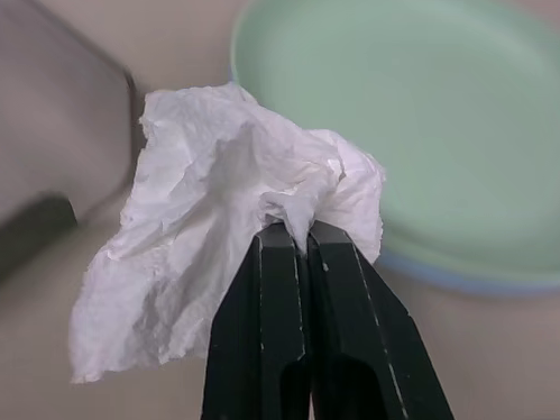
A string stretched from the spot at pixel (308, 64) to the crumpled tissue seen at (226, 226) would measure 15.1 cm.
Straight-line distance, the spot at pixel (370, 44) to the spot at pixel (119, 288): 21.4 cm.
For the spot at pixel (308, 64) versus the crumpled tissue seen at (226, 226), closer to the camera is the crumpled tissue seen at (226, 226).
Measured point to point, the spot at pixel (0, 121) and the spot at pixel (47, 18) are 7.1 cm apart.
